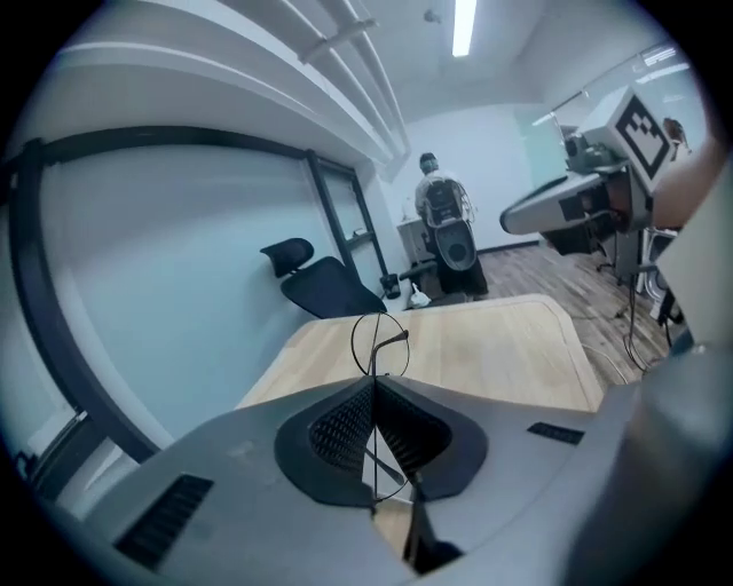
- Which one is closer to the lens, the point at (343, 175) or the point at (257, 333), in this image?
- the point at (257, 333)
- Is it the point at (244, 235) or the point at (411, 224) that's farther from the camera?
- the point at (411, 224)
- What's the depth to the point at (433, 319)? Round it. Don't use digits.
- forty-one centimetres
- How far are the point at (257, 333) and the point at (440, 314) from each other? Round it. Don't use digits.
- eighty centimetres
- Determine whether the point at (302, 147) or the point at (440, 314) is closer to the camera.
- the point at (440, 314)
